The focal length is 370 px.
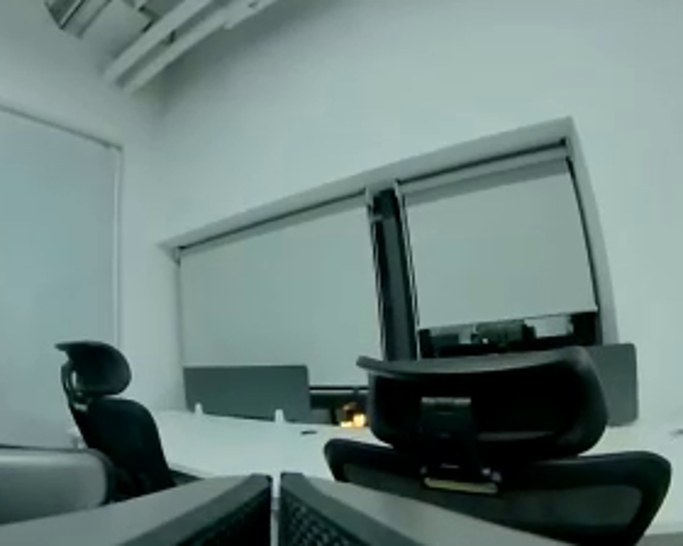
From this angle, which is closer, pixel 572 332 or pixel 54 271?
pixel 572 332

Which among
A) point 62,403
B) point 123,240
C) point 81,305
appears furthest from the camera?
point 123,240

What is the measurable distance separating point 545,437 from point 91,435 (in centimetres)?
114.8

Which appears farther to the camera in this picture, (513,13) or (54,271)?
(54,271)

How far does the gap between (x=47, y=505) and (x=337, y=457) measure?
54.2 centimetres

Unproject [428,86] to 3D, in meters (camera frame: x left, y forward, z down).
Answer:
(-0.355, 1.394, -0.736)

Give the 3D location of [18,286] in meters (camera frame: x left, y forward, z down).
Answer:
(1.476, 1.309, 0.043)

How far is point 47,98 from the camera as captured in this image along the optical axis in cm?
152.6

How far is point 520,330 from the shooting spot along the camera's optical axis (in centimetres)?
132.4

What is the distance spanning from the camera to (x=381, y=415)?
526 mm

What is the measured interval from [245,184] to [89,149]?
971mm

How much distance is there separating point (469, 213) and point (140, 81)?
2.025 metres

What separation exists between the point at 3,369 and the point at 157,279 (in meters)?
0.993

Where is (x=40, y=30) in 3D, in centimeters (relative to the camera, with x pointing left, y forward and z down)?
(164.7, 147.7, -144.2)

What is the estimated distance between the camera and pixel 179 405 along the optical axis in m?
1.962

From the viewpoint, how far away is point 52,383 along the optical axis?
1.367 m

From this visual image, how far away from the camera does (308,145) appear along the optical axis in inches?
63.82

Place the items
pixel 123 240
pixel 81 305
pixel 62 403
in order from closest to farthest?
pixel 62 403 < pixel 81 305 < pixel 123 240

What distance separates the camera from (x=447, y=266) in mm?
1472

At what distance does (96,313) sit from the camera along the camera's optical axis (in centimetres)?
165.2

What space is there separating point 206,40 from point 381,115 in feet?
4.874

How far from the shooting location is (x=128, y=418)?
2.620 feet

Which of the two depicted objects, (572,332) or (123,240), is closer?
(572,332)
